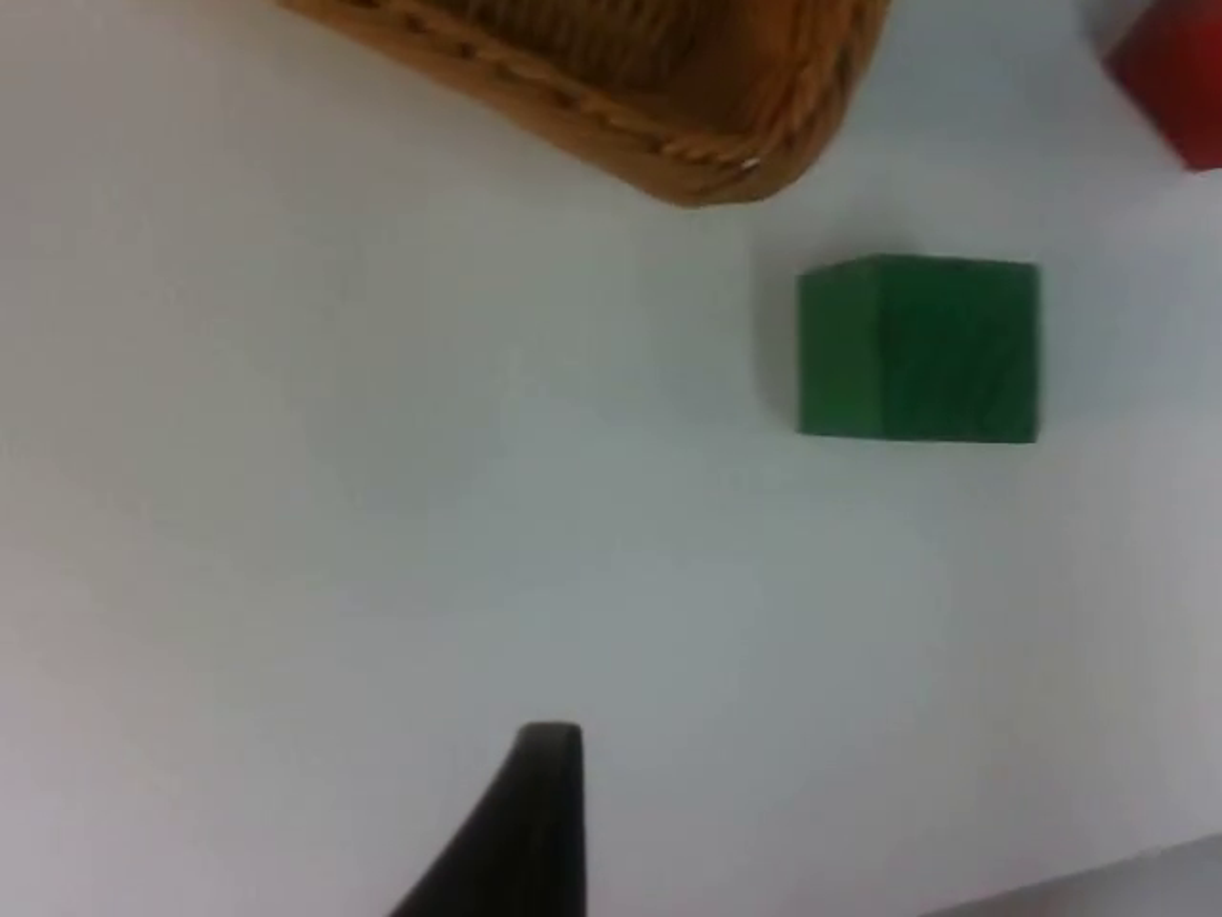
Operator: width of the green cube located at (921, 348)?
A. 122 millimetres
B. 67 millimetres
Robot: B
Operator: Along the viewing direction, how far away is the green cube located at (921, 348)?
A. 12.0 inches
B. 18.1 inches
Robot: A
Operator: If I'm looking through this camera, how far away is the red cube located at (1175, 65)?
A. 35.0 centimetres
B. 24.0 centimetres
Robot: A
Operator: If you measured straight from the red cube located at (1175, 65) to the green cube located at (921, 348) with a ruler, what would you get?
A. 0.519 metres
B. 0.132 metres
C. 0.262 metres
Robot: B
